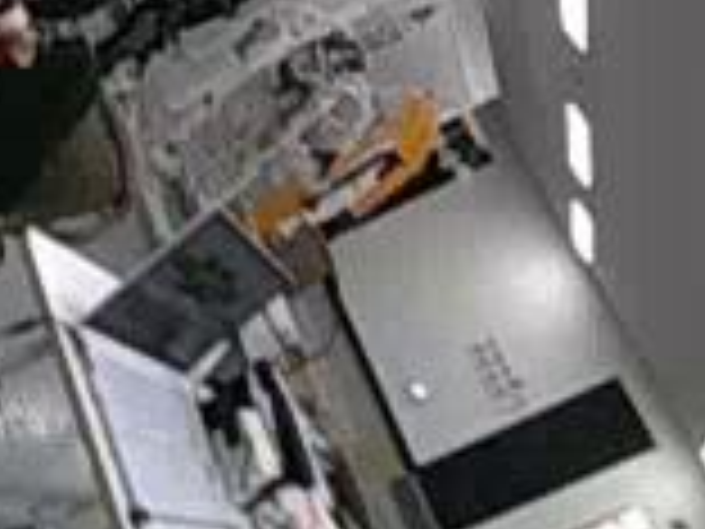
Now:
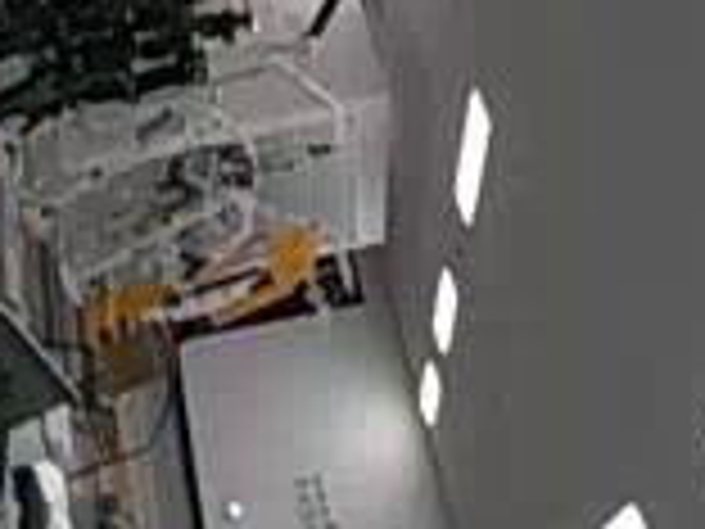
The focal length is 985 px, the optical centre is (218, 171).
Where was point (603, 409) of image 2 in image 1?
out of view
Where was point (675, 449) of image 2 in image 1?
out of view
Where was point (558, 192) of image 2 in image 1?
out of view
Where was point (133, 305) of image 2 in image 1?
[271, 219]
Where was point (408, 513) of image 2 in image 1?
[589, 352]
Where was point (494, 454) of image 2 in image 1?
[666, 271]
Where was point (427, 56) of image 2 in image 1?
out of view
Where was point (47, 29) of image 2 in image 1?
out of view
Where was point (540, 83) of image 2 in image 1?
out of view
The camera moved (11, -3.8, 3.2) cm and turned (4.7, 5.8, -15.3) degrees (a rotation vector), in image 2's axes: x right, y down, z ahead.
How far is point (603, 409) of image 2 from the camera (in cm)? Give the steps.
Match in image 1: out of view, so can't triangulate
Estimated depth: about 467.5 cm
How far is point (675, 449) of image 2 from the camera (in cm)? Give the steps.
Match in image 1: out of view, so can't triangulate
Estimated depth: about 389.9 cm
